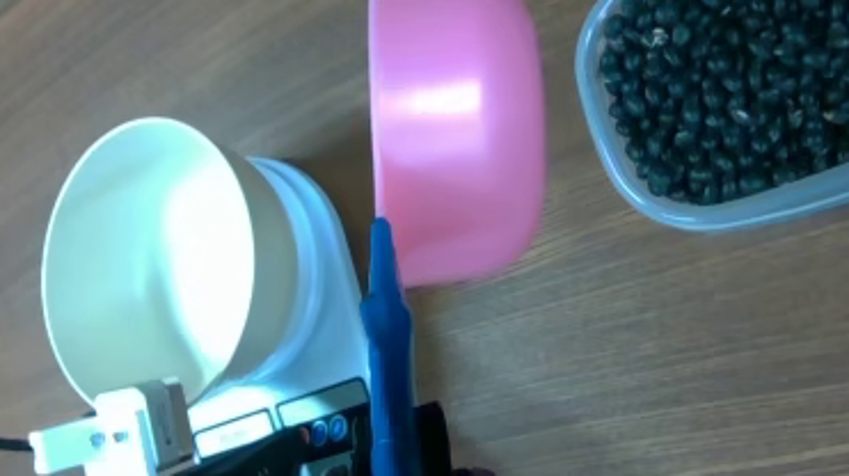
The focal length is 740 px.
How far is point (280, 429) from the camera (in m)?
0.437
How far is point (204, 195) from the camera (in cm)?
46.2
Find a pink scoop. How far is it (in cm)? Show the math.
Location: (454, 40)
Endpoints: (371, 122), (543, 115)
Apparent size = sqrt((543 - 371)^2 + (122 - 115)^2) = 172 px
Real size ≈ 3.3 cm
Distance = focal length * real size / apparent size = 740 * 3.3 / 172 = 14.2 cm
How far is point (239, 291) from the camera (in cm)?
45.8
